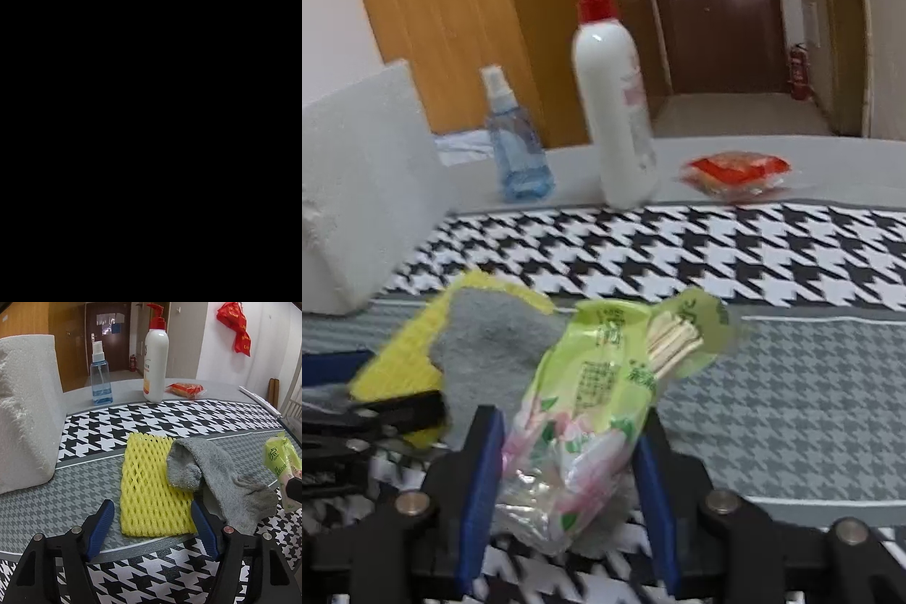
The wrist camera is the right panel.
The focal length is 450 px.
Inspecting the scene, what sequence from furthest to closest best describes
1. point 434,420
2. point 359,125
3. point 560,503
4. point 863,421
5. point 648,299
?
1. point 359,125
2. point 648,299
3. point 434,420
4. point 863,421
5. point 560,503

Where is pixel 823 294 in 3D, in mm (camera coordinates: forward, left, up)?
(230, -125, 4)

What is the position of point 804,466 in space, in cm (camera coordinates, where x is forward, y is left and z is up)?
(15.6, -8.1, -6.5)

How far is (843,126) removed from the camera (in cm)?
230.9

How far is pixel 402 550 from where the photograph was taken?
0.060 metres

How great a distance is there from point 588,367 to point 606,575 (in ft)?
0.263

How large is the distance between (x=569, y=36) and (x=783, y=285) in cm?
166.9

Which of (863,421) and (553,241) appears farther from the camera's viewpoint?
(553,241)

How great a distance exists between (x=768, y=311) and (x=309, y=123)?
317 mm

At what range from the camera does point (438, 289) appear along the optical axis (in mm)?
309

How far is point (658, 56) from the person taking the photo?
3.146 metres

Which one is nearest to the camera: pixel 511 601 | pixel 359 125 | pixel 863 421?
pixel 511 601

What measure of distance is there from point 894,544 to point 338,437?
0.703 ft

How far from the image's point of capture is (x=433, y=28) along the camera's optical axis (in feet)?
4.024

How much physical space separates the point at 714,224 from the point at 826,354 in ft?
0.452

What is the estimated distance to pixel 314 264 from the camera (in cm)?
27.1

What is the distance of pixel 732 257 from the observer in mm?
272

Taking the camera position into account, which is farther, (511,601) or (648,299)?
(648,299)

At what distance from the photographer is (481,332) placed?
195mm

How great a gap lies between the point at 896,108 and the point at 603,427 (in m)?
1.783

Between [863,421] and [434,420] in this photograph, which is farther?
[434,420]

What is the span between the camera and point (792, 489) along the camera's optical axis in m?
0.149

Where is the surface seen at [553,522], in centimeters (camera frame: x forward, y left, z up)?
(9.9, 1.1, -5.4)
